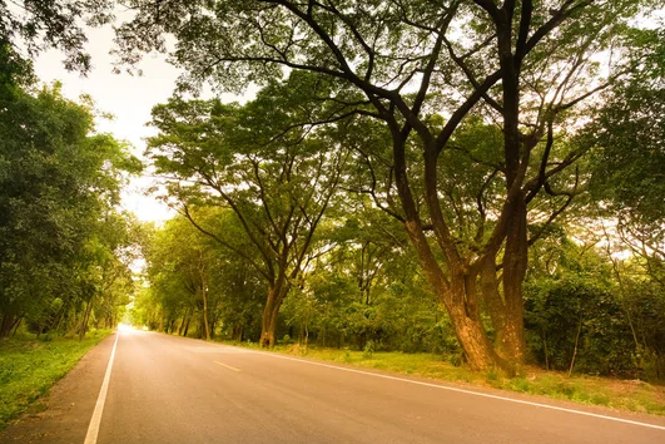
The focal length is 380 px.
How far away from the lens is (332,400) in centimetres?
673

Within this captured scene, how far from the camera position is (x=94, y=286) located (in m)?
24.1

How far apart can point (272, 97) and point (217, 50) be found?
8.83 ft

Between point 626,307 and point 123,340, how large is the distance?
103 ft

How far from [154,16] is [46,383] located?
30.4 ft

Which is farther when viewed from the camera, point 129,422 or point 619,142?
point 619,142

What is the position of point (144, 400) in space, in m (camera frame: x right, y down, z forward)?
(-3.27, 3.11, 6.66)

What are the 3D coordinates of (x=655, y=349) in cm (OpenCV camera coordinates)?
(927, 365, 1109)

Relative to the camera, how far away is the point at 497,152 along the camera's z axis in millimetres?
15289

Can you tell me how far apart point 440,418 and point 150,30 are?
11.1 meters

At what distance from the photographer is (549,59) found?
12.6m

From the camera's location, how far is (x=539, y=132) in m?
11.9

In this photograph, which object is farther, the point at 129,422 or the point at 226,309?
the point at 226,309

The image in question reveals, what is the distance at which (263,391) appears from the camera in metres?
7.57

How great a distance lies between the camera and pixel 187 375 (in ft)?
32.0

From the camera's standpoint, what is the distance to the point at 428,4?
11.2 m

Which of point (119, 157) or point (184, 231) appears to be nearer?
point (119, 157)

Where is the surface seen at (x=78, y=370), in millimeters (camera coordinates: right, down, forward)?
(-7564, 4411, 11348)

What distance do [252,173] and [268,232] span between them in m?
5.11

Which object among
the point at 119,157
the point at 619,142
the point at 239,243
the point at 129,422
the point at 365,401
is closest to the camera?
the point at 129,422

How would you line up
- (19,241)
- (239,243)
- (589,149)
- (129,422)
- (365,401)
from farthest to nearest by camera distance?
(239,243), (19,241), (589,149), (365,401), (129,422)

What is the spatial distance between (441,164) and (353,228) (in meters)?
6.97

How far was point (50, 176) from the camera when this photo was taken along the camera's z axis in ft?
53.0
